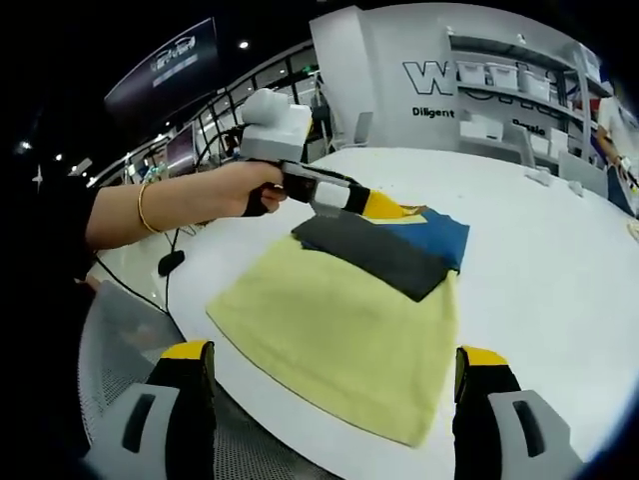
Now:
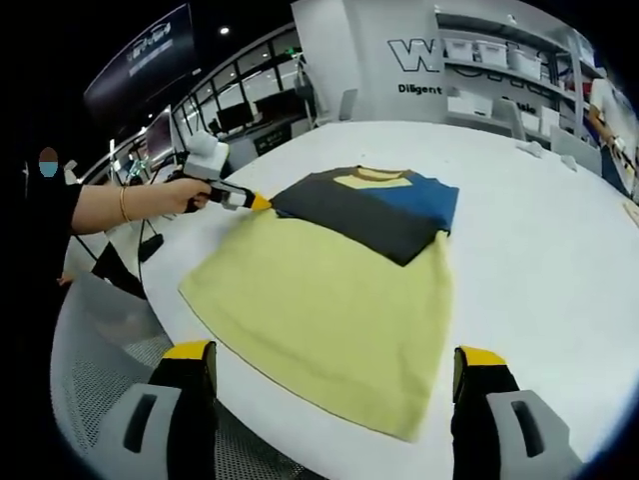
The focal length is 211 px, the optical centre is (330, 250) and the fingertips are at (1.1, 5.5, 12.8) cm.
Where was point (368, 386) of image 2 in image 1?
[382, 402]
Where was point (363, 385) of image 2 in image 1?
[378, 401]
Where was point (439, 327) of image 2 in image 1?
[446, 356]
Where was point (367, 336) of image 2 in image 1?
[384, 361]
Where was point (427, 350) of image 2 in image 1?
[434, 374]
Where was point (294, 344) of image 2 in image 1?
[317, 364]
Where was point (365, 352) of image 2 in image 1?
[381, 374]
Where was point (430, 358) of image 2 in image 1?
[437, 379]
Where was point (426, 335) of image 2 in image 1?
[434, 362]
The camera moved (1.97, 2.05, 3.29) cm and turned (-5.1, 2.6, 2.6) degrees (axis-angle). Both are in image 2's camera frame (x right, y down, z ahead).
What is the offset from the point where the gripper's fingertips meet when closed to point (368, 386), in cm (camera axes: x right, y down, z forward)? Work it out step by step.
Same point in image 1: (382, 402)
Lens distortion: too large to triangulate
Depth ≈ 14.8 cm
Right of the camera ≈ 3.1 cm
Down from the camera ≈ 11.4 cm
From the fingertips = (right, down, depth) − fingertips = (3.1, 11.4, 14.8) − (1.1, 5.5, 12.8) = (2.0, 5.9, 2.0) cm
Is that point where the fingertips would close? no
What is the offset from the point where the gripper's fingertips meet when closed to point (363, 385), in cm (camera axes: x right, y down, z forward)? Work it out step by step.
Same point in image 1: (378, 401)
Lens distortion: too large to triangulate
Depth ≈ 15.0 cm
Right of the camera ≈ 2.8 cm
Down from the camera ≈ 11.4 cm
From the fingertips = (right, down, depth) − fingertips = (2.8, 11.4, 15.0) − (1.1, 5.5, 12.8) = (1.7, 5.9, 2.2) cm
Is that point where the fingertips would close? no
